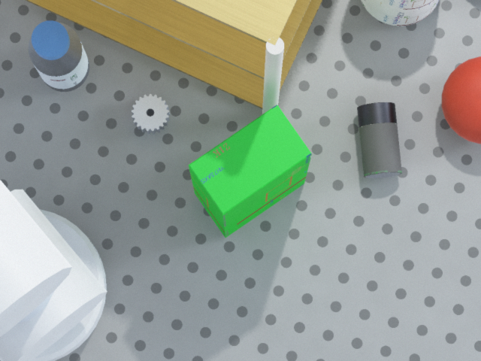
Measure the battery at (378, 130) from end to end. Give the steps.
Real size: about 6.3 cm
Opposite edges: (375, 103), (383, 176)
Size in the image = sqrt((383 - 375)^2 + (176 - 103)^2) = 73 px
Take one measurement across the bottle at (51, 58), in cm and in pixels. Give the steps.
Real size: about 4.2 cm
Opposite edges: (35, 67), (81, 44)
Size in the image = sqrt((81 - 35)^2 + (67 - 44)^2) = 51 px
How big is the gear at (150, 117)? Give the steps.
Real size: about 3.3 cm
Opposite edges: (150, 94), (150, 131)
Size in the image = 131 - 94 = 37 px
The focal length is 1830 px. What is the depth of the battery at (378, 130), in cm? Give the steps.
Distance from the camera = focal length * real size / size in the image = 1830 * 6.3 / 73 = 157.9 cm
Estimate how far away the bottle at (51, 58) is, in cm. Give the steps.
Distance from the camera = focal length * real size / size in the image = 1830 * 4.2 / 51 = 150.7 cm
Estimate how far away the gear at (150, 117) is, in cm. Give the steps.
Distance from the camera = focal length * real size / size in the image = 1830 * 3.3 / 37 = 163.2 cm
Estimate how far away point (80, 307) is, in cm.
143.7
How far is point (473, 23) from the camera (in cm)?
160.1
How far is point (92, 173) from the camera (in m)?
1.58
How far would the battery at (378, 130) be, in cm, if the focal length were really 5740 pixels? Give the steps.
Distance from the camera = focal length * real size / size in the image = 5740 * 6.3 / 73 = 495.4 cm
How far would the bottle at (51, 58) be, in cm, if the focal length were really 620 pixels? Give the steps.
Distance from the camera = focal length * real size / size in the image = 620 * 4.2 / 51 = 51.1 cm
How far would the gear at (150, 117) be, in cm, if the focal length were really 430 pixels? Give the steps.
Distance from the camera = focal length * real size / size in the image = 430 * 3.3 / 37 = 38.4 cm
